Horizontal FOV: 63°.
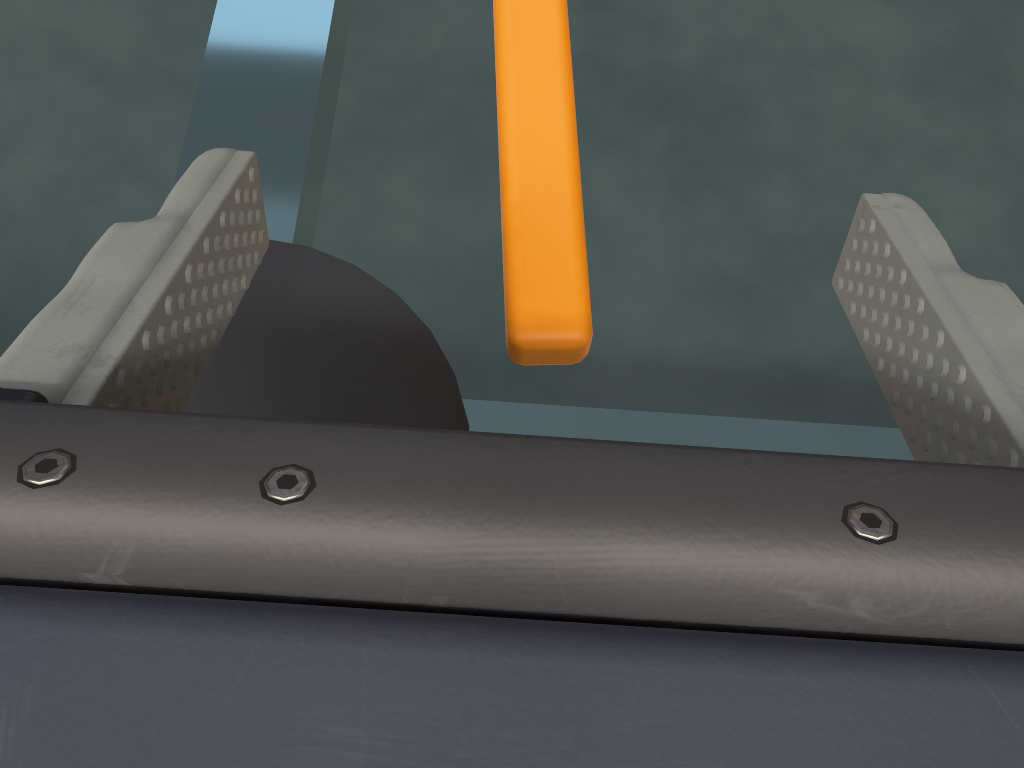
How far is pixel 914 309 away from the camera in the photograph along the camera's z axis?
0.130 m

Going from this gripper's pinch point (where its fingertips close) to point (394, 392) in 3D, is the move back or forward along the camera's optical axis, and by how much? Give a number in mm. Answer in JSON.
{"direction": "forward", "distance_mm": 22}

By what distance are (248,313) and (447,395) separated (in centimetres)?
4.8

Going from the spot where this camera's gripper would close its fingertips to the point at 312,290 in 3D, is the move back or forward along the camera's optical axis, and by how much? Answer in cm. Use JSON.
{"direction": "forward", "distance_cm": 3.1}

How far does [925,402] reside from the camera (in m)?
0.126

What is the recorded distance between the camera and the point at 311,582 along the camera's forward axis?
65 mm

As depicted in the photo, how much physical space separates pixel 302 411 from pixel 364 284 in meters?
0.035

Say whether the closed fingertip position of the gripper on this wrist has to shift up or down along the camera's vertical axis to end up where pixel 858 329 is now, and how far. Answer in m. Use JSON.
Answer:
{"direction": "down", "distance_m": 0.022}

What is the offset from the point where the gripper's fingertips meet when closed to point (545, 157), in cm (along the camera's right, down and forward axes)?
(-0.1, -1.9, 2.6)

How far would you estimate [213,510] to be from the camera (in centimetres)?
7.0

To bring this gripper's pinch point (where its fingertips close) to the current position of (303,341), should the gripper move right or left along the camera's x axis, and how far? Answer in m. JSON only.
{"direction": "left", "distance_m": 0.054}

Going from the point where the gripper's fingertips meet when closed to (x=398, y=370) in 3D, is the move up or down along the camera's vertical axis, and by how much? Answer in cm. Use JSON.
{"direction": "down", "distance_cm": 2.8}

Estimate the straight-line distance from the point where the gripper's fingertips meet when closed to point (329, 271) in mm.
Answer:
61

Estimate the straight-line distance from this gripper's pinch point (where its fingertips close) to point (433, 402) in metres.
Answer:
0.050

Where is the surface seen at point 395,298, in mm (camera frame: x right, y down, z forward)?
(-27, -20, 194)

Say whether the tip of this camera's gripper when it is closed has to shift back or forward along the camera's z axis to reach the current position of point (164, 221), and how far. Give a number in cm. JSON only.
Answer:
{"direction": "back", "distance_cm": 3.0}

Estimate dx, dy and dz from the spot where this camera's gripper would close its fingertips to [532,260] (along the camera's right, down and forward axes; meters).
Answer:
(-0.004, 0.005, 0.017)

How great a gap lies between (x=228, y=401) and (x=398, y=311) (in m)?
0.042

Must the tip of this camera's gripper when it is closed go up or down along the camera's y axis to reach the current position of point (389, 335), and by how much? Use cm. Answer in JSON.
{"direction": "down", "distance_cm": 2.1}

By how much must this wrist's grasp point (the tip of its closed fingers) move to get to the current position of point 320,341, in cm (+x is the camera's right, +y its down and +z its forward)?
(-5.0, 2.2, 2.5)
